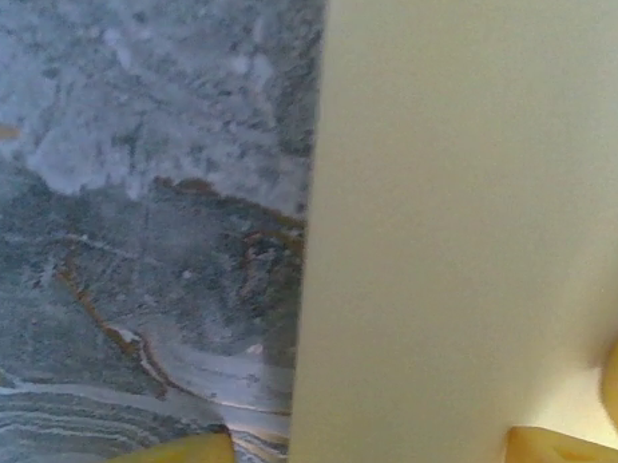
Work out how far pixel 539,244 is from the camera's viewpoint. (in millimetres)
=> 87 millimetres.
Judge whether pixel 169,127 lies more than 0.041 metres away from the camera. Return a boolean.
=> True
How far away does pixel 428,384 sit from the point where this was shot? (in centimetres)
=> 9.3 centimetres.
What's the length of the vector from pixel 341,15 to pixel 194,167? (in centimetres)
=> 2.8 centimetres.
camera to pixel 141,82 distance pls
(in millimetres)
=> 68 millimetres.
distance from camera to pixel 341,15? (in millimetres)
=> 69 millimetres.
